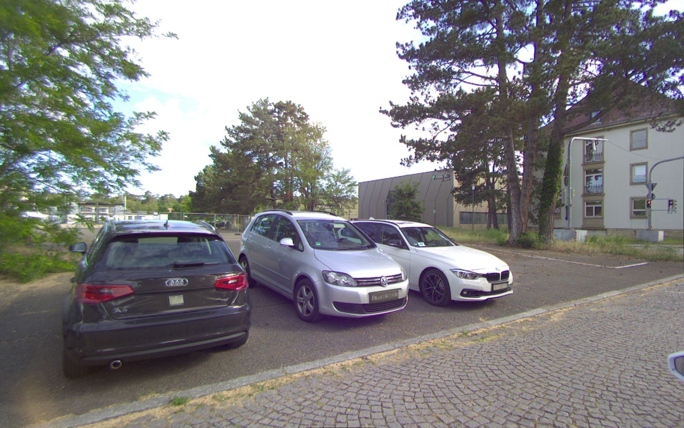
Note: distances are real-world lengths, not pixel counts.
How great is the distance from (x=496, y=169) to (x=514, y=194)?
85.3ft

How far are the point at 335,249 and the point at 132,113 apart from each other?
6454 millimetres

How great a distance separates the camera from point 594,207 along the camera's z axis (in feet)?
144

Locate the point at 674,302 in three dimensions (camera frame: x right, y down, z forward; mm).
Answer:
(6226, 1555, 6629)

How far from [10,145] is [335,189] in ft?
122

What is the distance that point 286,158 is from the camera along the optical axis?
2034 inches

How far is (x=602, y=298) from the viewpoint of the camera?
733 centimetres

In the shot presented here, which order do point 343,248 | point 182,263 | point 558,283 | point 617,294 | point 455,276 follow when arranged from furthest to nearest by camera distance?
point 558,283 > point 617,294 > point 455,276 > point 343,248 > point 182,263

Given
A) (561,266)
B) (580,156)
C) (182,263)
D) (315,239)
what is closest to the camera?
(182,263)

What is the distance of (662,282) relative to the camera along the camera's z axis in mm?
9104

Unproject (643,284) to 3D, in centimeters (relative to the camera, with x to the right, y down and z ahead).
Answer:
(761, 166, 892)

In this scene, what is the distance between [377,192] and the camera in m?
74.4

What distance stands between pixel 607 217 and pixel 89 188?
46860 mm

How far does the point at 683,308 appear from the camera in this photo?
6.20 m

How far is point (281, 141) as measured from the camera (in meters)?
46.8

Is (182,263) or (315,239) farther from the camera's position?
(315,239)

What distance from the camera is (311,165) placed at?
138 feet

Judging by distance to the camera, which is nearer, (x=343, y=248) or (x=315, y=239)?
(x=343, y=248)

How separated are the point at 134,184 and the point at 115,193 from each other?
496cm

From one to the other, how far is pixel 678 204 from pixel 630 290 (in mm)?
36807

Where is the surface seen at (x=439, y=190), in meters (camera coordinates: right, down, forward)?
(16.15, -4.20, 59.84)

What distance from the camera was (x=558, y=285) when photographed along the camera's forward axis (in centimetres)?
821

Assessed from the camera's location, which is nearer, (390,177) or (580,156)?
(580,156)
